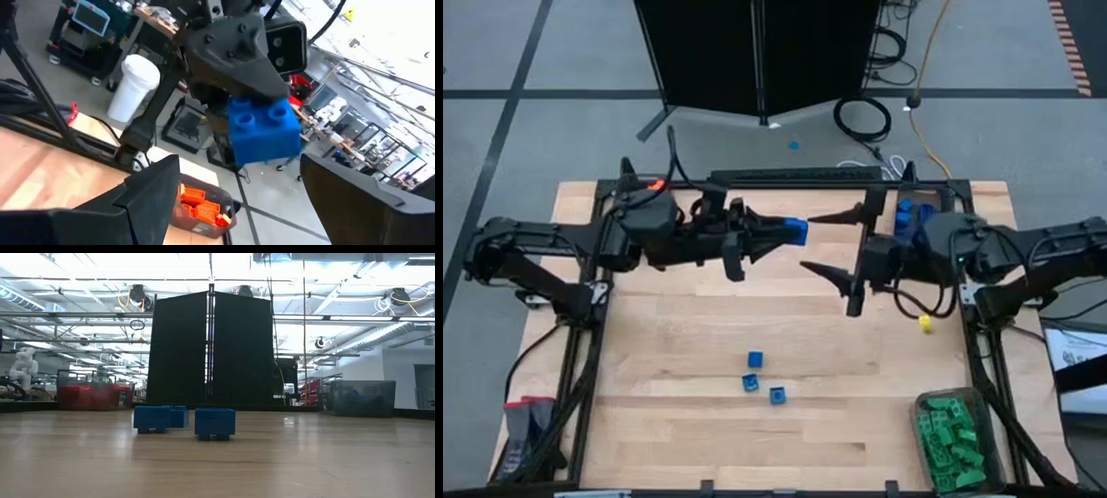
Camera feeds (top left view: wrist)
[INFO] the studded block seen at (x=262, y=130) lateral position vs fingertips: 0.4 in to the right
